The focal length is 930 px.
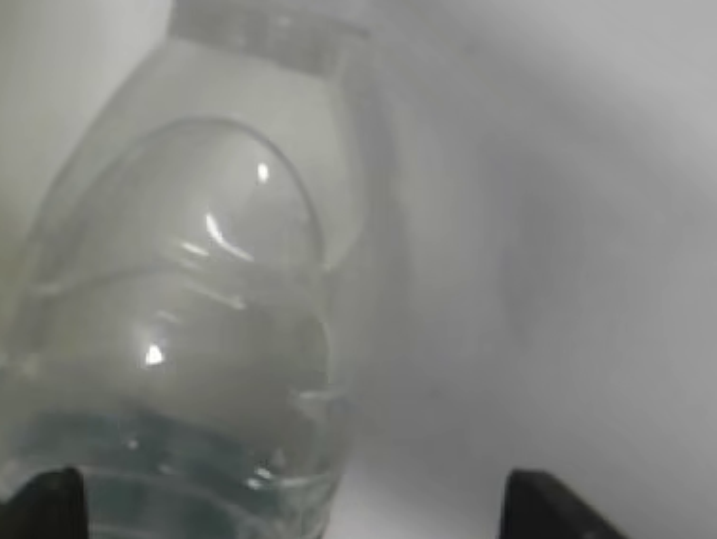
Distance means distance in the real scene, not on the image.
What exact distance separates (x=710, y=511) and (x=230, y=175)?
0.372ft

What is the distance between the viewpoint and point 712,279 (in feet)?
0.588

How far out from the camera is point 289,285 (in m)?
0.176

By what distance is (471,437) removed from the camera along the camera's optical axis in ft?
0.606

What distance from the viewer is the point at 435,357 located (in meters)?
0.181

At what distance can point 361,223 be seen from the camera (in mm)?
175

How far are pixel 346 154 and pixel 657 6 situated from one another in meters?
0.058

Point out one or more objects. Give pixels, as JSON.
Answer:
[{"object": "bottle", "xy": [165, 361]}]

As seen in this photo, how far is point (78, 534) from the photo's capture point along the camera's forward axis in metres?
0.110

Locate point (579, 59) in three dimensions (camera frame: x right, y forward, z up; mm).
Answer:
(38, 170, 37)

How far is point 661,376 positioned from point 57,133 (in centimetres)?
12.2

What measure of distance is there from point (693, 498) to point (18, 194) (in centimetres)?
14.2

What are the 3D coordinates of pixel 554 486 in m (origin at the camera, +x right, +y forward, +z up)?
(0.023, 0.114, -0.026)

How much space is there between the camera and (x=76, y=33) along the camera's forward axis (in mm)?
166

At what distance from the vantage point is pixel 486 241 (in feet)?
0.579
